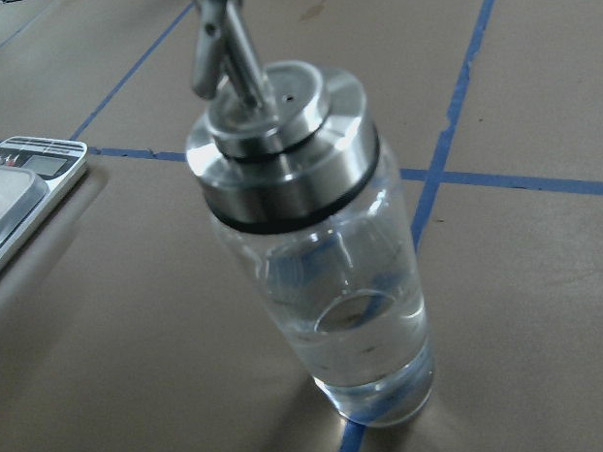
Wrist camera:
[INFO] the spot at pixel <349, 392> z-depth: 7.4 inches
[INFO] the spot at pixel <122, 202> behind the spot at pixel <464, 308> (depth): 5.8 inches
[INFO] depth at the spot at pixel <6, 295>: 14.3 inches
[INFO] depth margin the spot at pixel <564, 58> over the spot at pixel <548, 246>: 3.5 inches
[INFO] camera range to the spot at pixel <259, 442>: 9.2 inches
